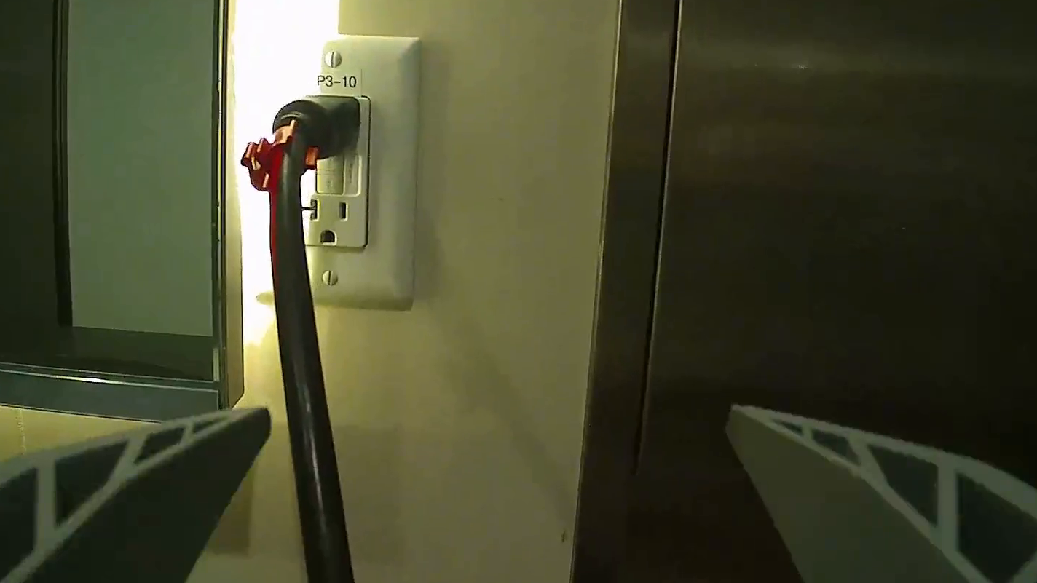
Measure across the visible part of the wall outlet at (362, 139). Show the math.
Physical span: about 12.0 cm
Endpoints: (358, 306), (366, 36)
Span in the image = sqrt((366 - 358)^2 + (306 - 36)^2) = 270 px
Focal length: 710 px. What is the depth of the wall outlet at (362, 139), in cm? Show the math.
Distance from the camera = focal length * physical span / span in the image = 710 * 12.0 / 270 = 31.6 cm
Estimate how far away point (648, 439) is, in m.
0.338
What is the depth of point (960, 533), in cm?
7.4
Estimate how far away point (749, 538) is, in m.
0.355
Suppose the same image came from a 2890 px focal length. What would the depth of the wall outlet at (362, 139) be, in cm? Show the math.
Distance from the camera = focal length * physical span / span in the image = 2890 * 12.0 / 270 = 128.4 cm
